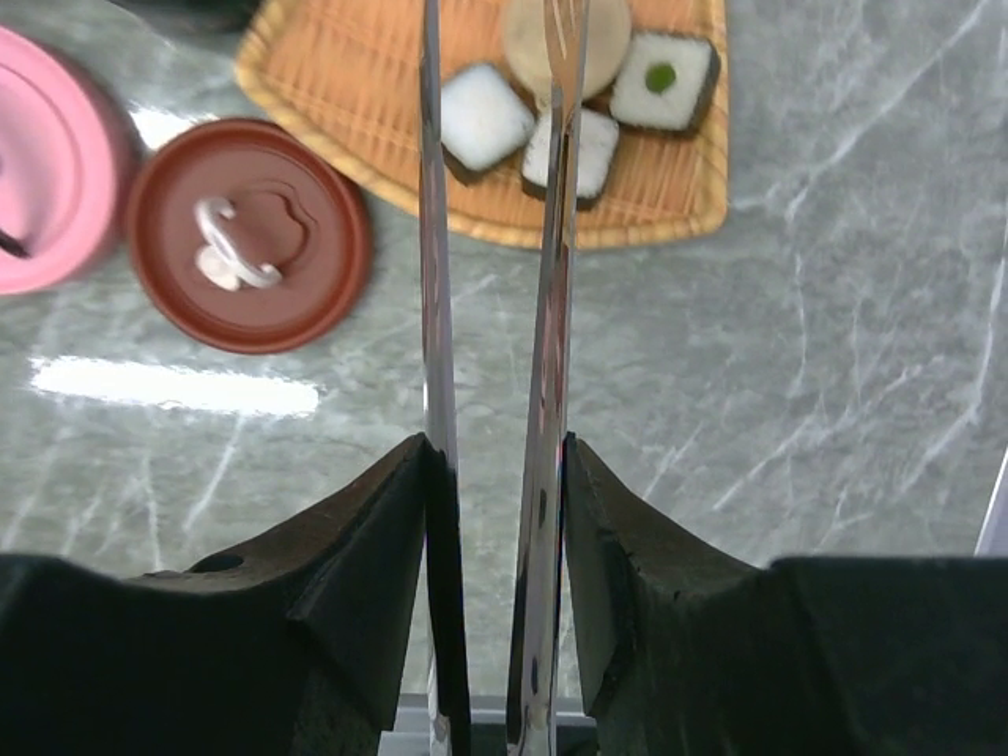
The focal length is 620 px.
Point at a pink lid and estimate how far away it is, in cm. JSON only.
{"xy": [40, 158], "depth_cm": 28.3}
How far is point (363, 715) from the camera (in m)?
0.09
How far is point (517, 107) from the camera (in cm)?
28.7
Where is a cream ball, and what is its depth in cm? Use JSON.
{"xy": [607, 32], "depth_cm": 27.1}
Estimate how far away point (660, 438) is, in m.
0.37
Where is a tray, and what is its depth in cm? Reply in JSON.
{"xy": [364, 95], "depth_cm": 29.0}
